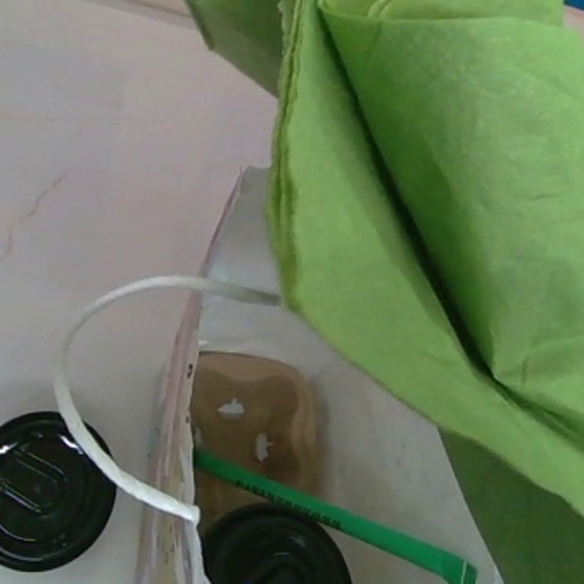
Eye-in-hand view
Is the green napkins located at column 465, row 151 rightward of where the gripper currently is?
yes
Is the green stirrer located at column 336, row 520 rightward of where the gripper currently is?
yes
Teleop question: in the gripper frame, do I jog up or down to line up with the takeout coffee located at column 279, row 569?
down
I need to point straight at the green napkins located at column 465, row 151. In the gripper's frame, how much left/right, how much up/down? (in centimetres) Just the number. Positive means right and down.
3.5, -3.3
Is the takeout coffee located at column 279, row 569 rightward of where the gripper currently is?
yes
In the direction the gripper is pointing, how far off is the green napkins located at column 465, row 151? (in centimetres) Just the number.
3.7
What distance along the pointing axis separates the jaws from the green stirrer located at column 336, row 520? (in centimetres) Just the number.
18.2
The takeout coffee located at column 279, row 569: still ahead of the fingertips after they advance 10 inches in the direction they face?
no
